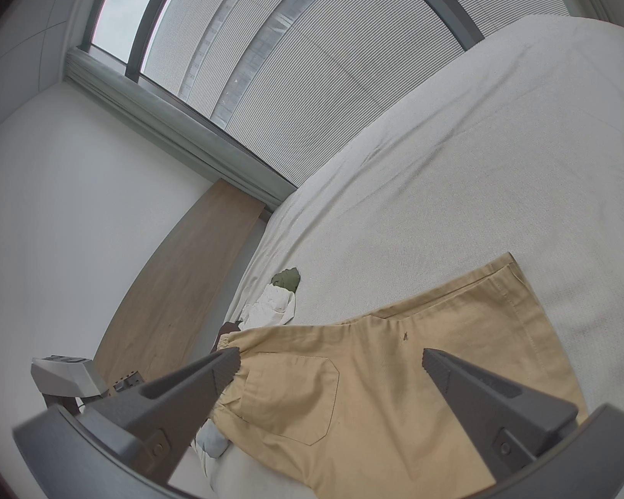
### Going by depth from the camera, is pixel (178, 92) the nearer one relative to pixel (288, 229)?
no

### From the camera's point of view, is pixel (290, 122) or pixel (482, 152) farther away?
pixel (290, 122)

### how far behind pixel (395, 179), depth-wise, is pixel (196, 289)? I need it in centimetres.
54.7 centimeters

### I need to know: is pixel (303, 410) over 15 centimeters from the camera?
yes

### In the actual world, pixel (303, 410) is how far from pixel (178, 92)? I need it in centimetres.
176.4 centimeters

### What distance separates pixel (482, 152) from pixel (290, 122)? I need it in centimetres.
111.5 centimeters

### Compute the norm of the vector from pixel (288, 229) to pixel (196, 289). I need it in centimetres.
57.9 centimeters

